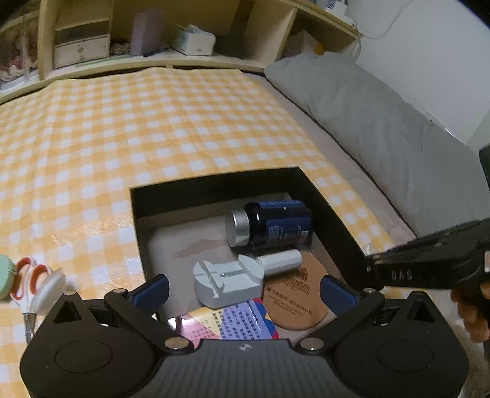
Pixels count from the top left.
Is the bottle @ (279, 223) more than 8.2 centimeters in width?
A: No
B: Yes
A
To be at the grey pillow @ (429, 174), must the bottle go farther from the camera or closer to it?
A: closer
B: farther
B
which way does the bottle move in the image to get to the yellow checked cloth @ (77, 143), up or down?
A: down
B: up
B
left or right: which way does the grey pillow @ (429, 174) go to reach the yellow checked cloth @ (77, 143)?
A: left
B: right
A
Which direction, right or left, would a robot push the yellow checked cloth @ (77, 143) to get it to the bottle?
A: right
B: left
A
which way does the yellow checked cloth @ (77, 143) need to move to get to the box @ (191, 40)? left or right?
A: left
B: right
B
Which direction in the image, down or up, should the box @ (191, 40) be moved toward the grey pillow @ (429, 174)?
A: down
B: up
A
